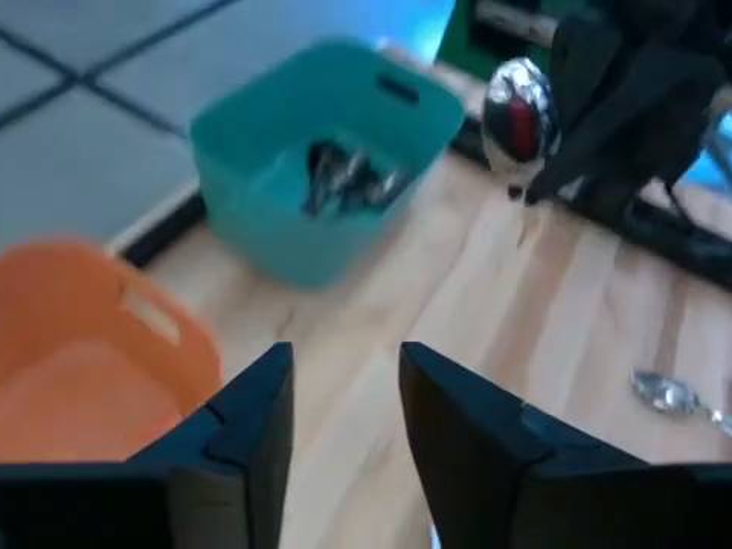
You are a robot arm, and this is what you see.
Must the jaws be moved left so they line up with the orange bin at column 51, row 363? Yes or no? yes
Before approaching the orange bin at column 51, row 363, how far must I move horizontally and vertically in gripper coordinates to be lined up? The sideways and vertical offset from the gripper's axis to the orange bin at column 51, row 363 is 216 mm left and 146 mm down.
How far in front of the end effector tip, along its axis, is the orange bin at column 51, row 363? In the gripper's forward direction, the gap from the tips to the orange bin at column 51, row 363 measures 256 mm.
